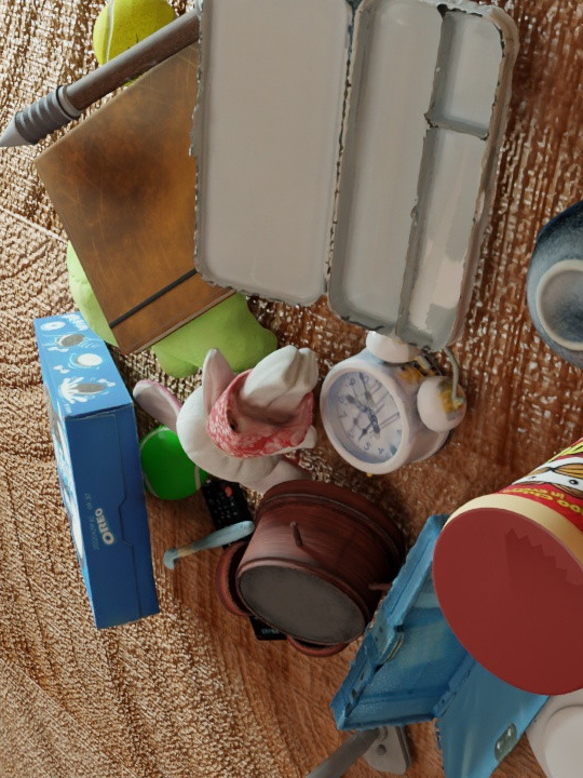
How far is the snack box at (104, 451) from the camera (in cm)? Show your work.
Edges: (74, 312), (126, 623)
Real size ≈ 27.4 cm
Size in pixels = √((126 - 74)² + (623 - 312)²) = 315 px
Focal length ≈ 990 px
Depth = focal length · real size / size in pixels = 990 · 27.4 / 315 = 86.1 cm
